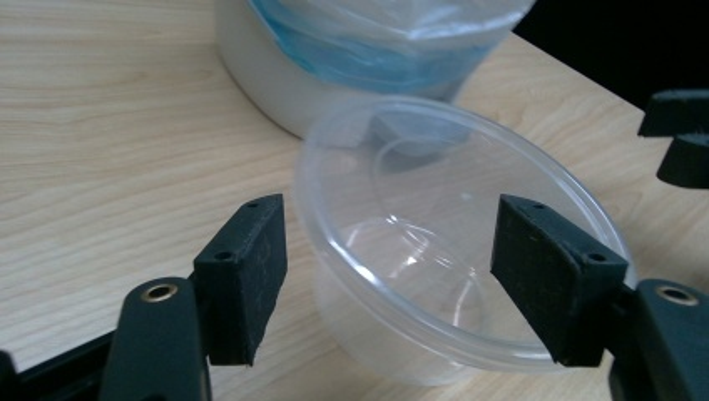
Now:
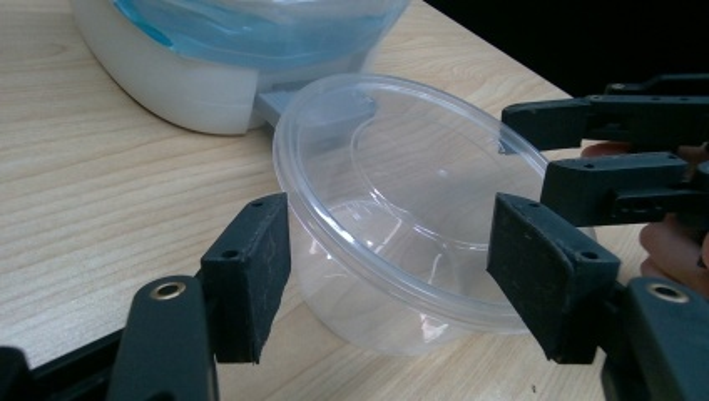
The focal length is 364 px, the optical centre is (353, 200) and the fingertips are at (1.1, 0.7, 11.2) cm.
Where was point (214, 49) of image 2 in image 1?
[350, 76]
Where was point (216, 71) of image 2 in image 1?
[347, 94]
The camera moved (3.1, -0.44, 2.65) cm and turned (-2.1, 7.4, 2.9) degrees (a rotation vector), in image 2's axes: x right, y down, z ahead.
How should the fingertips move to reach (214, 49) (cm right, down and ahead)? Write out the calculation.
In image 1: (350, 76)
Lens distortion: small
With the camera's turn undone = (350, 76) rotated by (2.1, -7.4, -2.9) degrees = (296, 61)
Shift in x = 296 - 214 = 82 px
Pixels from centre = 296 - 353 = -57 px
Depth = (focal length * move right - pixels from centre * move ahead) / shift = (364 * 3.1 - (-57) * 2.65) / 82 = (1128.4 - (-151.05)) / 82 = 1279.45 / 82 = 15.6 cm
Right of the camera = (x - centre x) * depth / focal length = (214 - 353) * 15.6 / 364 = -6.0 cm
Down from the camera = (y - centre y) * depth / focal length = (49 - 200) * 15.6 / 364 = -6.5 cm
From the fingertips = (right, down, depth) - fingertips = (-6.0, -6.5, 15.6) - (1.1, 0.7, 11.2) = (-7.1, -7.2, 4.4) cm
Between the fingers? no
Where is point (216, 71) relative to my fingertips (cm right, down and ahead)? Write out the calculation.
In image 1: (347, 94)
Lens distortion: small
With the camera's turn undone = (347, 94) rotated by (2.1, -7.4, -2.9) degrees = (293, 80)
Shift in x = 293 - 216 = 77 px
Pixels from centre = 293 - 353 = -60 px
Depth = (focal length * move right - pixels from centre * move ahead) / shift = (364 * 3.1 - (-60) * 2.65) / 77 = (1128.4 - (-159)) / 77 = 1287.4 / 77 = 16.7 cm
Right of the camera = (x - centre x) * depth / focal length = (216 - 353) * 16.7 / 364 = -6.3 cm
Down from the camera = (y - centre y) * depth / focal length = (71 - 200) * 16.7 / 364 = -5.9 cm
From the fingertips = (right, down, depth) - fingertips = (-6.3, -5.9, 16.7) - (1.1, 0.7, 11.2) = (-7.4, -6.6, 5.5) cm
Between the fingers? no
